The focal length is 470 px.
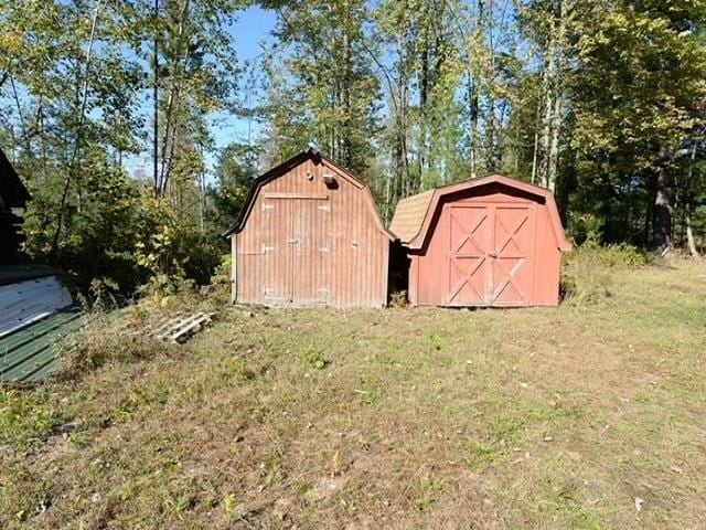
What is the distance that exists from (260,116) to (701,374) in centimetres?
1798

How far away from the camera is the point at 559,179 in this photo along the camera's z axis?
68.4 feet

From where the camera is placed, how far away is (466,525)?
311 centimetres

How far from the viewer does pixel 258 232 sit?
32.8 feet

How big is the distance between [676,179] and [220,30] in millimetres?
19642

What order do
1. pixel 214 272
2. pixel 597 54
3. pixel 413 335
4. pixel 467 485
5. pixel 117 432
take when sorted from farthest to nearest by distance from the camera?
1. pixel 597 54
2. pixel 214 272
3. pixel 413 335
4. pixel 117 432
5. pixel 467 485

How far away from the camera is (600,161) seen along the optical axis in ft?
63.9

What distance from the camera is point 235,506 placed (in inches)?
128

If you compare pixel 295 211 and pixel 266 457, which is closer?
pixel 266 457

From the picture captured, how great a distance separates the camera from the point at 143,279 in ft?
40.5

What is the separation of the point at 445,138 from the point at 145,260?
11684mm

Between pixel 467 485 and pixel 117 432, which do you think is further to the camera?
pixel 117 432

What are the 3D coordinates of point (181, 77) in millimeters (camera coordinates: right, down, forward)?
(-5709, -6223, 15625)

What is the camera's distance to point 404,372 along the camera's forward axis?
19.3ft

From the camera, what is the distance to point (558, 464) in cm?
386

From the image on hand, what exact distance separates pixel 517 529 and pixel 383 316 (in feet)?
20.7

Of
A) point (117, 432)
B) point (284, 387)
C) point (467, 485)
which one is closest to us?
point (467, 485)

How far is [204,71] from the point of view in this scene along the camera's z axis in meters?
16.4

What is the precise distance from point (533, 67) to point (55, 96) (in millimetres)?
16493

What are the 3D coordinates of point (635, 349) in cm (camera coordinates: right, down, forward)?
(429, 128, 712)

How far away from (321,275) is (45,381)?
5.72 meters

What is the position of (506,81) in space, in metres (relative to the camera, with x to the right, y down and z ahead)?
(6.11, -7.30, 18.66)

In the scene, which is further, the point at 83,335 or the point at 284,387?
the point at 83,335
